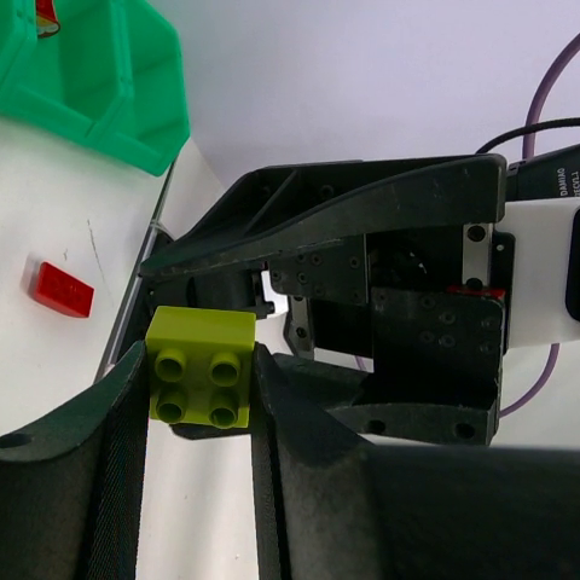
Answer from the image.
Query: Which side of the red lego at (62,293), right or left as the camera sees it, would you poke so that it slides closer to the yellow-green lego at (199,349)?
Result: left
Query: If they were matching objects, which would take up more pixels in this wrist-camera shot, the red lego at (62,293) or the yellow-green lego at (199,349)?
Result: the yellow-green lego
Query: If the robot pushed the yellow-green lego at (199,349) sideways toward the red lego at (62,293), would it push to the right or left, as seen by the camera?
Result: left
